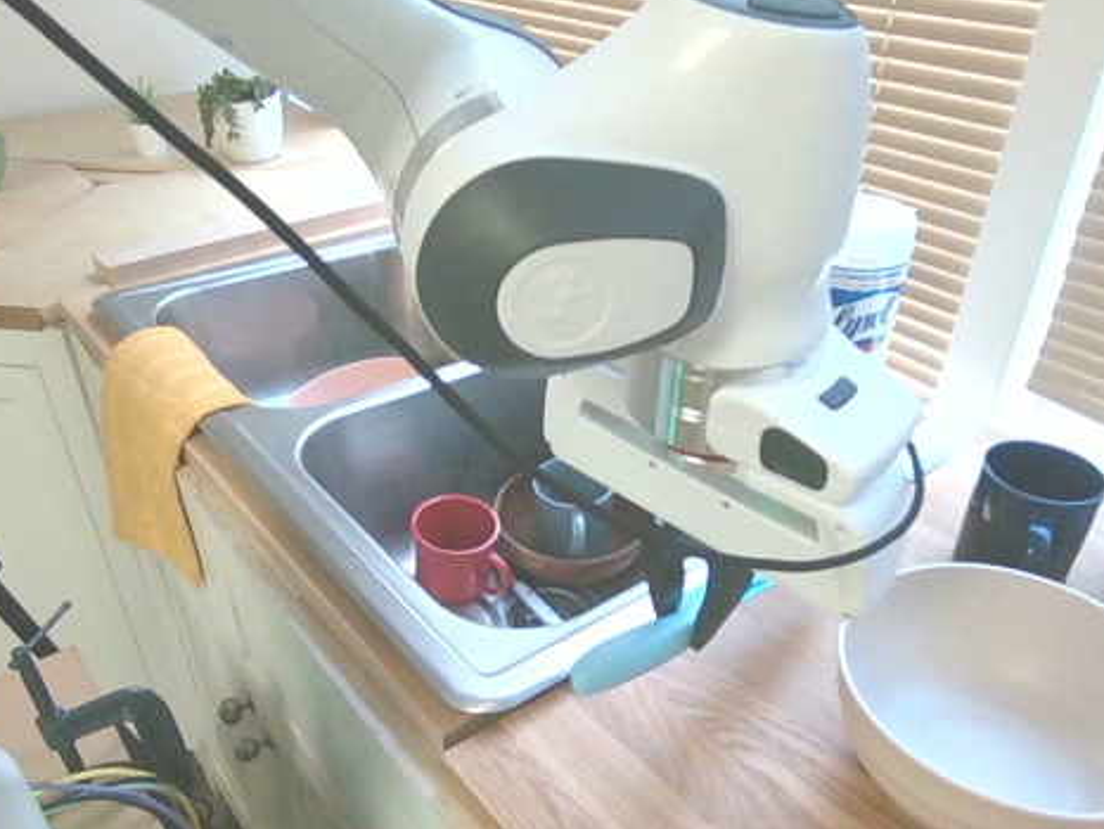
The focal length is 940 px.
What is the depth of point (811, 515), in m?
0.416
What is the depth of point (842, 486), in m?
0.373
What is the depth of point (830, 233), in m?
0.347
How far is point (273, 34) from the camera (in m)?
0.352
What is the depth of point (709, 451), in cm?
40.8
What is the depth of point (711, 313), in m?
0.346
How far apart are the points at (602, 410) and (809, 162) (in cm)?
18.4
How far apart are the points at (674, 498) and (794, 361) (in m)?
0.113
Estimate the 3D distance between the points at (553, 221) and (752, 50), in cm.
8.4
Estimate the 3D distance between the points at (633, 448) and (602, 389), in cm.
3.4
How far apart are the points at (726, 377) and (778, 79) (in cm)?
11.5
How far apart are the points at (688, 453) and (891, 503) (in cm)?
9.0
